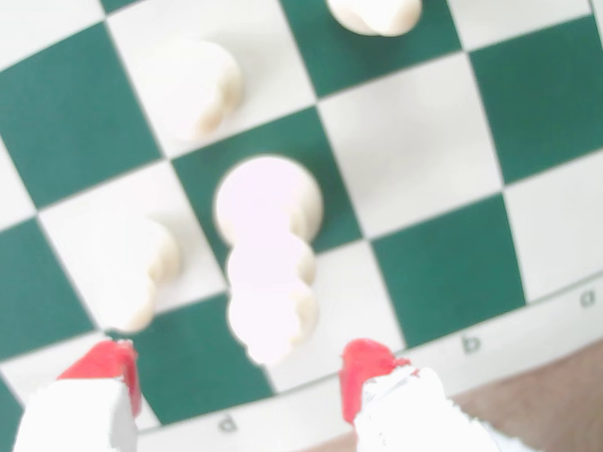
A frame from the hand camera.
**need distance the surface at [319, 433] to the surface at [122, 214]
Give it in cm. No need to be exact. Leave out the unit.**
9

**need distance the surface at [74, 6] to the surface at [577, 186]
Give it in cm. No need to be exact. Leave out the unit.**
13

**need distance the surface at [463, 388] to the surface at [255, 317]
Give it in cm. No need to be exact. Leave out the unit.**
10

**The surface at [255, 317] is how far from the camera? Give it in cm. No need to be exact. Leave out the unit.**
12

**the depth at the surface at [122, 214]? Give it in cm. No need to be exact. Leave out the unit.**
17

**How far is the surface at [463, 388] from where the picture was taken? Give it in cm. No need to be exact. Leave out the unit.**
20

